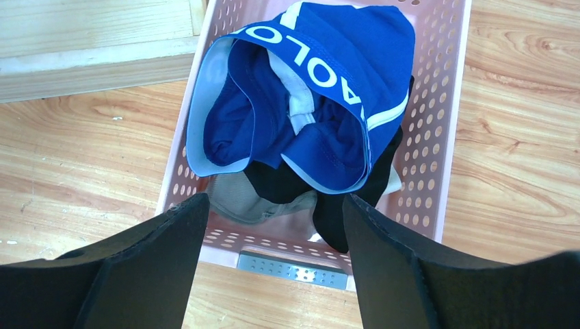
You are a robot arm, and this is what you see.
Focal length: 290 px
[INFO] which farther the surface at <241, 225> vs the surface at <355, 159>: surface at <241, 225>
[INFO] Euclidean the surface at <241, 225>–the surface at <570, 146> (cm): 36.6
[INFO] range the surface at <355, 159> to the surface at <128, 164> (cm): 22.4
